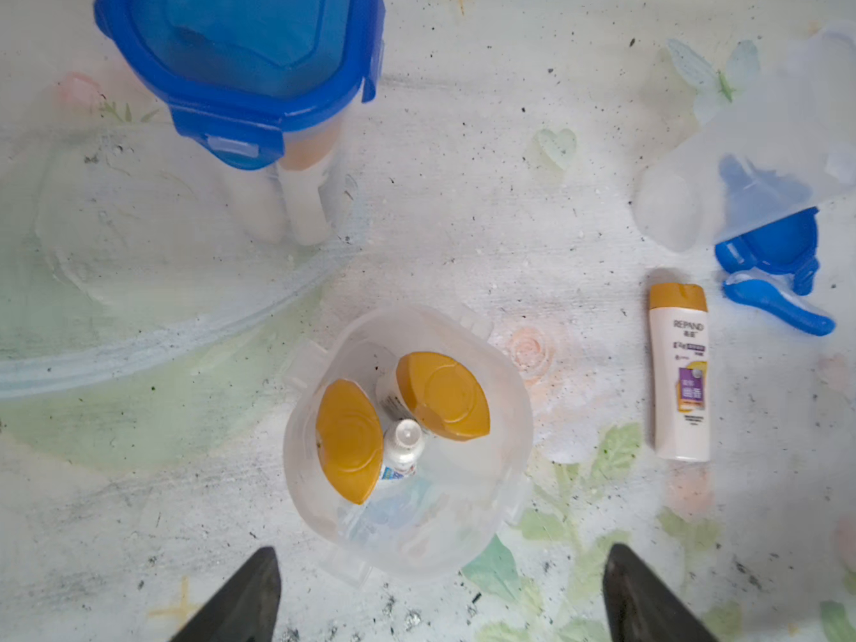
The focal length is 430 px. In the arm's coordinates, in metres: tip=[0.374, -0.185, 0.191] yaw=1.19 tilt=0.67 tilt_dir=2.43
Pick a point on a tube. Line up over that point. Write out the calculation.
Tube: at (404, 444)
Going straight down, the gripper lands at: (378, 464)
Gap right in the image: about 0.001 m
Gap up in the image: about 0.020 m
Image right, in the arm's axes = (cos(yaw), sin(yaw)) = (cos(1.19), sin(1.19)) = (0.372, 0.928)
Image up, in the arm's axes = (-sin(yaw), cos(yaw)) = (-0.928, 0.372)
Move = gap right * image right + gap up * image up = 0.001 * (0.372, 0.928) + 0.020 * (-0.928, 0.372) = (-0.018, 0.008) m
Target = tip + move = (0.374, -0.185) + (-0.018, 0.008) = (0.356, -0.177) m
Distance to move = sqrt((-0.018)^2 + 0.008^2) = 0.01970 m
Lined up already (within 0.02 m)? 0.01970 < 0.02, so yes
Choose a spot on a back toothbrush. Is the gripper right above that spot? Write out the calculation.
Back toothbrush: at (777, 299)
Going straight down, the gripper lands at: (378, 464)
Gap right in the image: about 0.316 m
Gap up in the image: about 0.108 m
Image right, in the arm's axes = (cos(yaw), sin(yaw)) = (cos(1.19), sin(1.19)) = (0.372, 0.928)
Image up, in the arm's axes = (-sin(yaw), cos(yaw)) = (-0.928, 0.372)
Move = gap right * image right + gap up * image up = 0.316 * (0.372, 0.928) + 0.108 * (-0.928, 0.372) = (0.017, 0.333) m
Target = tip + move = (0.374, -0.185) + (0.017, 0.333) = (0.391, 0.148) m
Distance to move = sqrt(0.017^2 + 0.333^2) = 0.333 m
Lined up (within 0.02 m)? 0.333 >= 0.02, so no
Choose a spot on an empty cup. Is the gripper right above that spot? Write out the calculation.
Empty cup: at (777, 138)
Going straight down, the gripper lands at: (378, 464)
Gap right in the image: about 0.199 m
Gap up in the image: about 0.164 m
Image right, in the arm's axes = (cos(yaw), sin(yaw)) = (cos(1.19), sin(1.19)) = (0.372, 0.928)
Image up, in the arm's axes = (-sin(yaw), cos(yaw)) = (-0.928, 0.372)
Move = gap right * image right + gap up * image up = 0.199 * (0.372, 0.928) + 0.164 * (-0.928, 0.372) = (-0.078, 0.246) m
Target = tip + move = (0.374, -0.185) + (-0.078, 0.246) = (0.296, 0.061) m
Distance to move = sqrt((-0.078)^2 + 0.246^2) = 0.258 m
Lined up (within 0.02 m)? 0.258 >= 0.02, so no
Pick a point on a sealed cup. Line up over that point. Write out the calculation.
Sealed cup: at (246, 57)
Going straight down, the gripper lands at: (378, 464)
Gap right in the image: about -0.057 m
Gap up in the image: about 0.137 m
Image right, in the arm's axes = (cos(yaw), sin(yaw)) = (cos(1.19), sin(1.19)) = (0.372, 0.928)
Image up, in the arm's axes = (-sin(yaw), cos(yaw)) = (-0.928, 0.372)
Move = gap right * image right + gap up * image up = -0.057 * (0.372, 0.928) + 0.137 * (-0.928, 0.372) = (-0.148, -0.002) m
Target = tip + move = (0.374, -0.185) + (-0.148, -0.002) = (0.226, -0.187) m
Distance to move = sqrt((-0.148)^2 + (-0.002)^2) = 0.148 m
Lined up already (within 0.02 m)? 0.148 >= 0.02, so no
